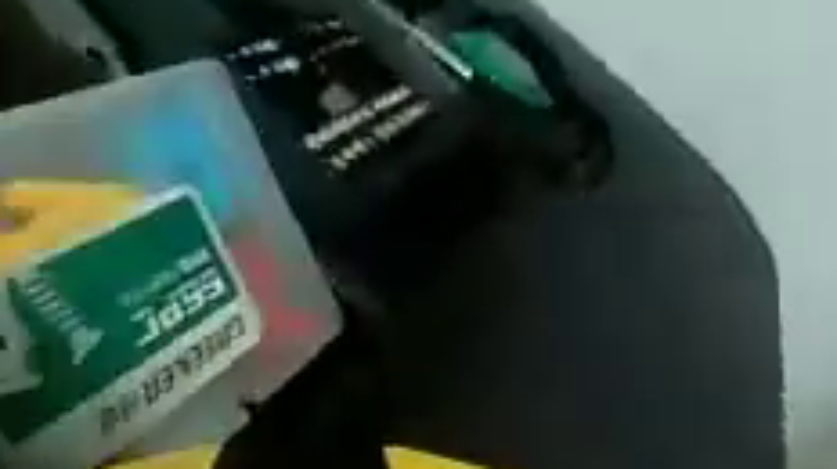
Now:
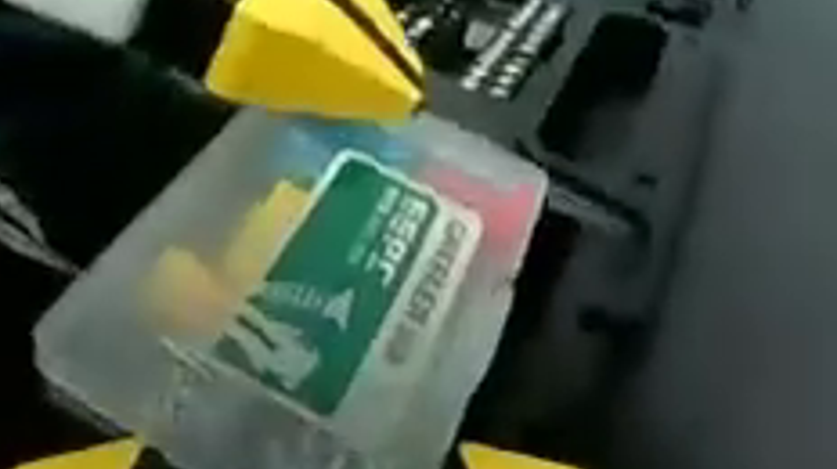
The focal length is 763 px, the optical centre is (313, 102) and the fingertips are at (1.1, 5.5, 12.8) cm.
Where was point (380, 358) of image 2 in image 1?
[92, 416]
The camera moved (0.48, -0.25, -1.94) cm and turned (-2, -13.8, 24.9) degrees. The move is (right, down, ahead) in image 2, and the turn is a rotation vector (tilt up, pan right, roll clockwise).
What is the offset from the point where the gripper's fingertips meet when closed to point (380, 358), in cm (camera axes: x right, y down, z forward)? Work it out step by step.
Same point in image 1: (92, 416)
Lens distortion: too large to triangulate
Depth by eye ≈ 14.0 cm
Right of the camera ≈ 1.3 cm
Down from the camera ≈ 4.9 cm
Offset = (right, down, depth) − fingertips = (1.3, 4.9, 14.0) − (1.1, 5.5, 12.8) = (0.2, -0.6, 1.2) cm
Would the fingertips close on that exact spot? maybe
